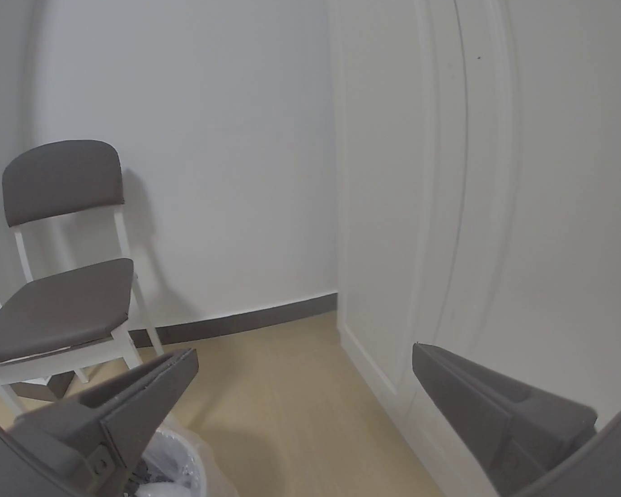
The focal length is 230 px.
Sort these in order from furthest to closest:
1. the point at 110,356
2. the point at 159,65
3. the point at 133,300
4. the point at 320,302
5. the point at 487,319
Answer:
1. the point at 320,302
2. the point at 133,300
3. the point at 159,65
4. the point at 110,356
5. the point at 487,319

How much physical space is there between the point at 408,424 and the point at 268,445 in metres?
0.355

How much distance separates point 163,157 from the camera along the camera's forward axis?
0.632 meters

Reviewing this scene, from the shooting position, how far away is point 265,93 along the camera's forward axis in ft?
2.200

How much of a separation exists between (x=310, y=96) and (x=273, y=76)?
0.144 m

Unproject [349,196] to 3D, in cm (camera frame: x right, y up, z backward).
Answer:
(10.0, 13.2, -58.3)

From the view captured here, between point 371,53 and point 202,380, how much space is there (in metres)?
1.019

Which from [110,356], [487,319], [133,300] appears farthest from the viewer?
[133,300]

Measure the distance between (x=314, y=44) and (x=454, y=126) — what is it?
0.704m

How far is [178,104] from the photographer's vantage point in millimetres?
590

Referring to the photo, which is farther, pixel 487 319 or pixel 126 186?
pixel 126 186

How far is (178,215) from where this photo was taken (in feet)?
2.329

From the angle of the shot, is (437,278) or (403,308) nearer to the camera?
(437,278)

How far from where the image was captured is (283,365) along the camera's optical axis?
0.776 meters

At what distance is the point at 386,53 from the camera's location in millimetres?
332

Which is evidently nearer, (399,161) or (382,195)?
(399,161)

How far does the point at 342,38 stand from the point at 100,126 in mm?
767

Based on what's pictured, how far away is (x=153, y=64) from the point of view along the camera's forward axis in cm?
51.2

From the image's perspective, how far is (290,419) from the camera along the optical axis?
578mm

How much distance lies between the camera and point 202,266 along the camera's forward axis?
0.798 metres

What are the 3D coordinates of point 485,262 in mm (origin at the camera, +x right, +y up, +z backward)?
(224, -20, -260)

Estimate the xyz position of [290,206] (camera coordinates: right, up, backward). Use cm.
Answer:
(-7.1, 15.1, -83.7)

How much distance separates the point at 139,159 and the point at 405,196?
2.523 feet
